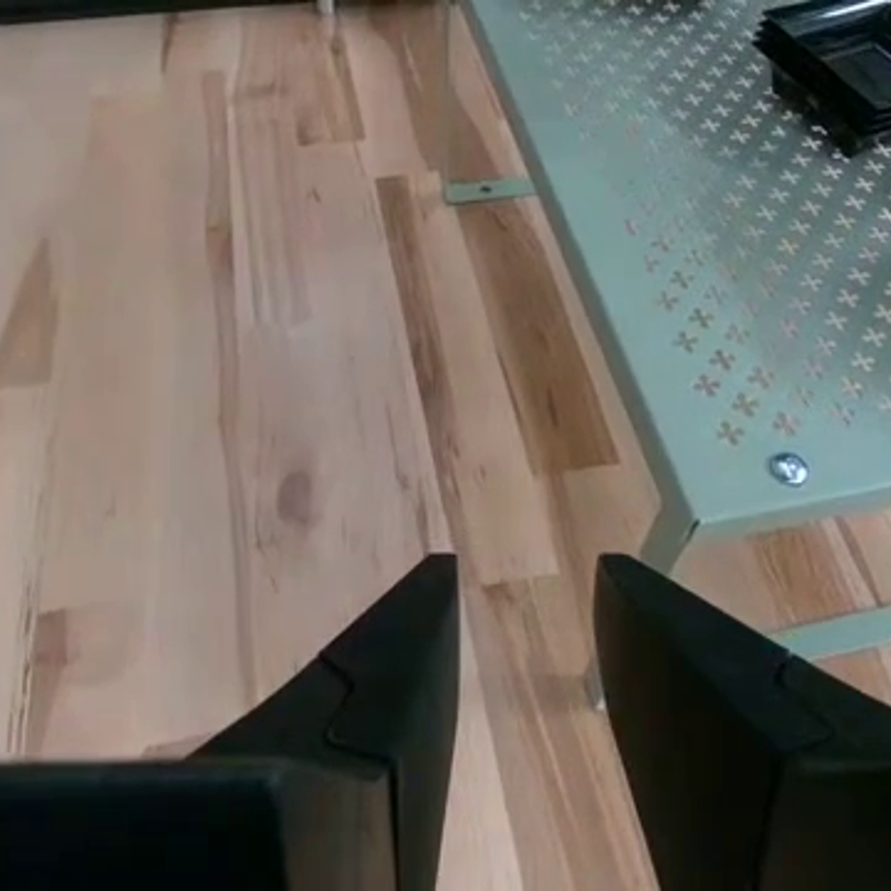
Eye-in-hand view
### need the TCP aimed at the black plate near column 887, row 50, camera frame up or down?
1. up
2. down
1. up

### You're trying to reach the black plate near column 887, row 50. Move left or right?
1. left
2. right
2. right

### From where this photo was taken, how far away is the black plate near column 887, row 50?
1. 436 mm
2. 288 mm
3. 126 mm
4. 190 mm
2. 288 mm

